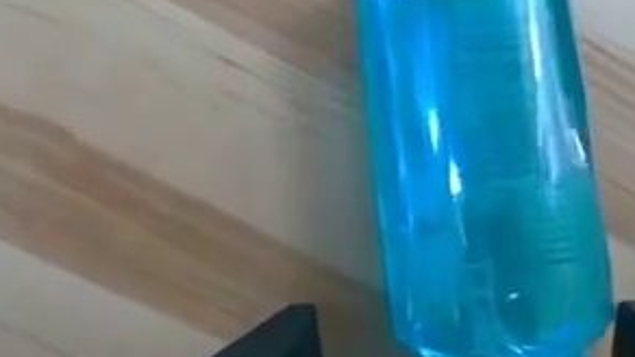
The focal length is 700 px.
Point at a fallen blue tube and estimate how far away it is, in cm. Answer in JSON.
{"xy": [486, 173], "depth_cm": 8.3}
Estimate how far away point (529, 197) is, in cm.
8.3
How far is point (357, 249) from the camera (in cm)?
10.6
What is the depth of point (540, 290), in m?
0.083
